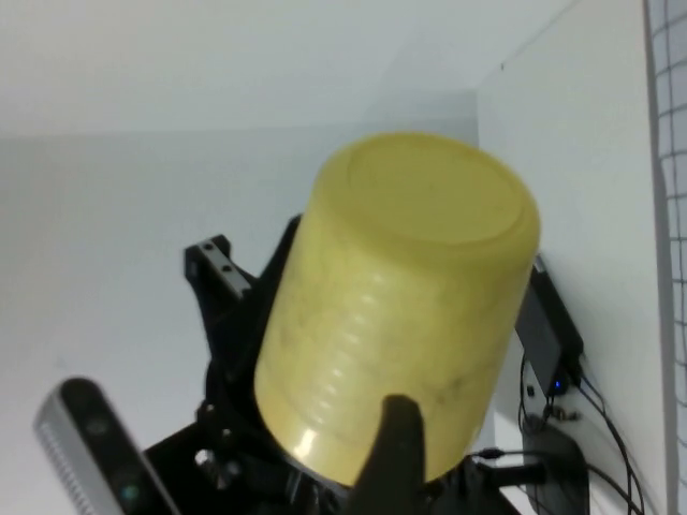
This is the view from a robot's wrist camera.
Distance of pixel (539, 176) from the lens (inches)? No need to be exact.
The camera is 34 inches from pixel (539, 176).
Depth estimate for pixel (678, 107), please. Report lengths in inches. No need to be exact.
I'd say 23 inches.
At what distance from the camera does pixel (218, 25) appear (inches)? No need to be exact.
I'd say 28 inches.
For this image, determine the depth of pixel (321, 144). Report lengths in inches. No need to be exact.
About 41 inches from the camera.
Estimate, in the real 3D scene, the distance from pixel (570, 418) to pixel (218, 25). Report lengths in inches. No need to be exact.
Best guess: 25 inches.
Distance of pixel (678, 107) relative to pixel (321, 144) (inches)? No need to be exact.
They're about 22 inches apart.
Need to know if pixel (678, 295) is further from the camera than pixel (570, 418). (yes/no)
No
